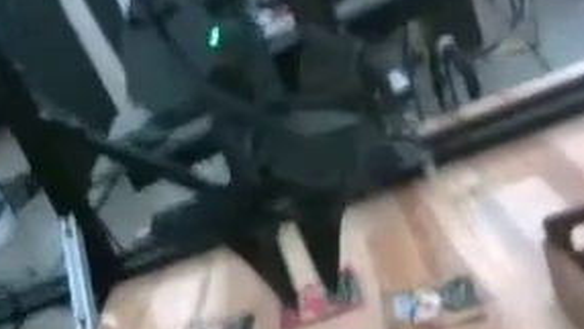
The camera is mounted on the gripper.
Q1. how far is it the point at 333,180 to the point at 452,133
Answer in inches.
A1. Around 15.6 in.

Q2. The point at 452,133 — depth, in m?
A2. Its depth is about 0.826 m.

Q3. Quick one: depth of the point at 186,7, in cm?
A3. Looks like 40.1 cm.

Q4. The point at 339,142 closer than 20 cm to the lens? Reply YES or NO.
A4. NO

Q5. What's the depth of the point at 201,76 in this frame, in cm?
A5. Close to 39.4 cm.

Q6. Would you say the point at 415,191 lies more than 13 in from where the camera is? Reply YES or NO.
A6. YES

